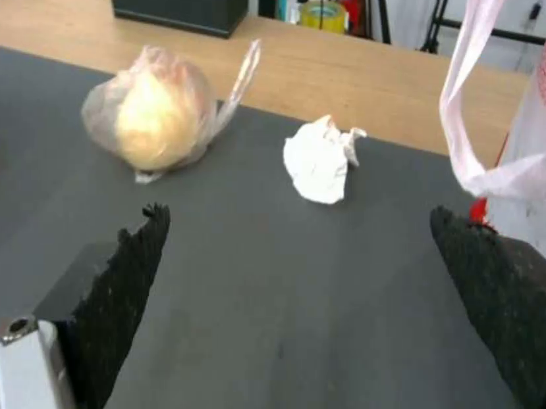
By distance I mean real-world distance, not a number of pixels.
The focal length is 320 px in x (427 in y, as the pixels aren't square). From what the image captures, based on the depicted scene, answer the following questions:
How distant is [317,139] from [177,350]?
0.180m

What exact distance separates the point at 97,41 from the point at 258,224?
0.387 meters

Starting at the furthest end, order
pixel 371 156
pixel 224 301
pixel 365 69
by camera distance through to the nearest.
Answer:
pixel 365 69 → pixel 371 156 → pixel 224 301

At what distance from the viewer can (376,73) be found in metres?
0.491

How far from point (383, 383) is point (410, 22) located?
10.331 ft

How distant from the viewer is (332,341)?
0.215m

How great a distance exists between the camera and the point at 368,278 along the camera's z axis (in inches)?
9.84

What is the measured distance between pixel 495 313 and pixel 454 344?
0.153m

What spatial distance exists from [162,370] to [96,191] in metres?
0.148

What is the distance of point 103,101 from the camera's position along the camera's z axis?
29.2cm

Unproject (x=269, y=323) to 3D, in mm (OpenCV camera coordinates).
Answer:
(-3, 62, 219)

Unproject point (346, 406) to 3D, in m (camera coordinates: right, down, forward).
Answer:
(0.045, 0.092, 0.191)

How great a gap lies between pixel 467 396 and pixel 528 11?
3383 mm

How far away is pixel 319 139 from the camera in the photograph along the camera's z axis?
295mm

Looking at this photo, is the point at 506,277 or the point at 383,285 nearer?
the point at 506,277

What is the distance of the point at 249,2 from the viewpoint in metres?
0.651

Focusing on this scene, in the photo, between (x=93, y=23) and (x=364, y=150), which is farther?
(x=93, y=23)

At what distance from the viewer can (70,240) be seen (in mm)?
246

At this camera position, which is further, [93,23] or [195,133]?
[93,23]

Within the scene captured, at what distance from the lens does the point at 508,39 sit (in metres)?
2.608

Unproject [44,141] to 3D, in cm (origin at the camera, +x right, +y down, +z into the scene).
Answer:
(-22.3, -4.6, 31.4)

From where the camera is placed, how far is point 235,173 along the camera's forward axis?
0.311 meters

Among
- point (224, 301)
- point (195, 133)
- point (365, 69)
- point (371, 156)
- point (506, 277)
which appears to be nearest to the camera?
point (506, 277)
